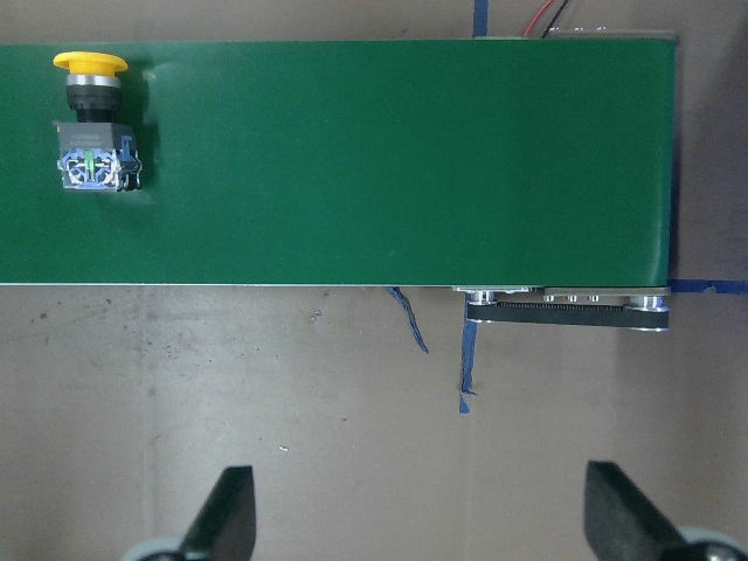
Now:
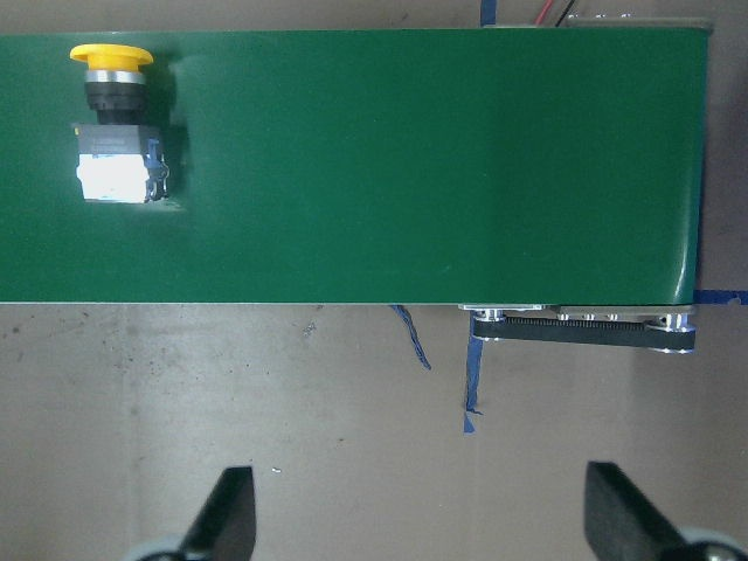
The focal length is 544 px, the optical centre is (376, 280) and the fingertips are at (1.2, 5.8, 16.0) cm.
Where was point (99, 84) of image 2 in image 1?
[79, 87]
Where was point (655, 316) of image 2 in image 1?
[632, 297]
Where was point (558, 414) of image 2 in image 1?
[547, 395]
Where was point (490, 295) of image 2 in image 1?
[481, 276]
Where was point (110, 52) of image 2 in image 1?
[89, 58]
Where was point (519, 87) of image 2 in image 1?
[508, 91]
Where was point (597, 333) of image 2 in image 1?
[582, 316]
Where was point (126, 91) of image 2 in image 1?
[102, 93]
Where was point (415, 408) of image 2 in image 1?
[414, 389]
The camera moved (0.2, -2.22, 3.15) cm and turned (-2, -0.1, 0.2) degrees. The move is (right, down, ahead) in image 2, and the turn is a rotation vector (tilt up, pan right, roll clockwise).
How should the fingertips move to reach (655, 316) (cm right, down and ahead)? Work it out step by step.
Match in image 1: (632, 297)
Lens distortion: small
With the camera's turn undone = (632, 297) rotated by (2, 0.1, -0.2) degrees = (633, 277)
Parallax in y = 277 - 316 = -39 px
Pixels from centre = 277 - 280 = -3 px
Depth = (focal length · move down - pixels from centre · move ahead) / parallax = (544 · (-2.22) - (-3) · 3.15) / (-39) = (-1207.68 - (-9.45)) / (-39) = -1198.23 / (-39) = 30.7 cm
Right of the camera = (x - centre x) · depth / focal length = (655 - 376) · 30.7 / 544 = 15.7 cm
Down from the camera = (y - centre y) · depth / focal length = (316 - 280) · 30.7 / 544 = 2.0 cm
From the fingertips = (right, down, depth) - fingertips = (15.7, 2.0, 30.7) - (1.2, 5.8, 16.0) = (14.5, -3.8, 14.7) cm
Between the fingers? no
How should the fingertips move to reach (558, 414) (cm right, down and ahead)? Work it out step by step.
Match in image 1: (547, 395)
Lens distortion: small
With the camera's turn undone = (547, 395) rotated by (2, 0.1, -0.2) degrees = (547, 375)
Parallax in y = 375 - 414 = -39 px
Pixels from centre = 375 - 280 = 95 px
Depth = (focal length · move down - pixels from centre · move ahead) / parallax = (544 · (-2.22) - 95 · 3.15) / (-39) = (-1207.68 - 299.25) / (-39) = -1506.93 / (-39) = 38.6 cm
Right of the camera = (x - centre x) · depth / focal length = (558 - 376) · 38.6 / 544 = 12.9 cm
Down from the camera = (y - centre y) · depth / focal length = (414 - 280) · 38.6 / 544 = 9.5 cm
From the fingertips = (right, down, depth) - fingertips = (12.9, 9.5, 38.6) - (1.2, 5.8, 16.0) = (11.7, 3.7, 22.6) cm
Between the fingers? no
